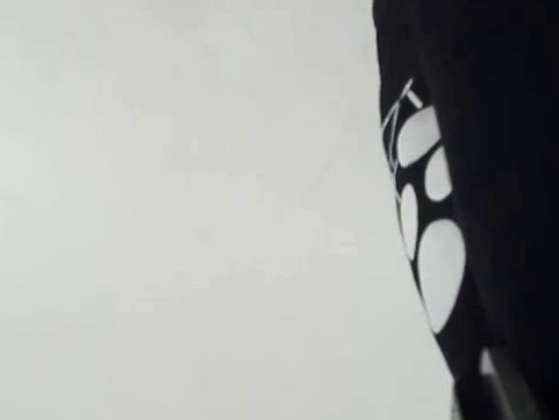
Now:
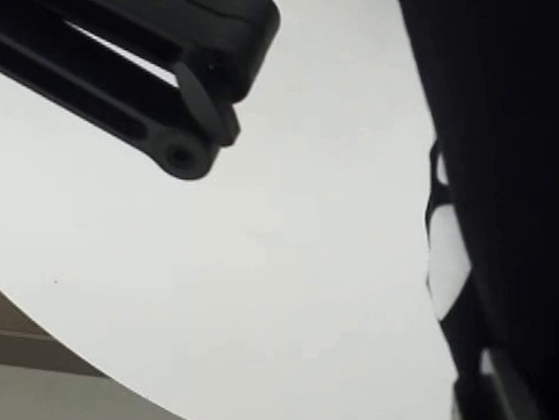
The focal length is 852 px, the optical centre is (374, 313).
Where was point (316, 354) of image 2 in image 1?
[60, 350]
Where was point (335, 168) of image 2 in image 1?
[103, 136]
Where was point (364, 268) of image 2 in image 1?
[123, 261]
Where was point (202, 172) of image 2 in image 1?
out of view
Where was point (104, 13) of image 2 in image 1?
out of view
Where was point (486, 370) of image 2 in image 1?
on the gripper
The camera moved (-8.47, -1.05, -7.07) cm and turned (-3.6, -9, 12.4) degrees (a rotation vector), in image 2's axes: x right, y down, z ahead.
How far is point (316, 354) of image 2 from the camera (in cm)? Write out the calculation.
In image 1: (60, 350)
Lens distortion: small
With the camera's turn undone = (60, 350) rotated by (3.6, 9, -12.4) degrees = (213, 346)
Disparity in x = 213 − 316 = -103 px
Pixels from centre = 213 − 374 = -161 px
Depth = (focal length × move right − pixels from centre × move ahead) / disparity = (852 × (-8.47) − (-161) × (-7.07)) / (-103) = (-7216.44 − 1138.27) / (-103) = -8354.71 / (-103) = 81.1 cm
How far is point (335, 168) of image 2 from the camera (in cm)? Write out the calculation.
In image 1: (103, 136)
Lens distortion: small
With the camera's turn undone = (103, 136) rotated by (3.6, 9, -12.4) degrees = (205, 135)
Disparity in x = 205 − 335 = -130 px
Pixels from centre = 205 − 374 = -169 px
Depth = (focal length × move right − pixels from centre × move ahead) / disparity = (852 × (-8.47) − (-169) × (-7.07)) / (-130) = (-7216.44 − 1194.83) / (-130) = -8411.27 / (-130) = 64.7 cm
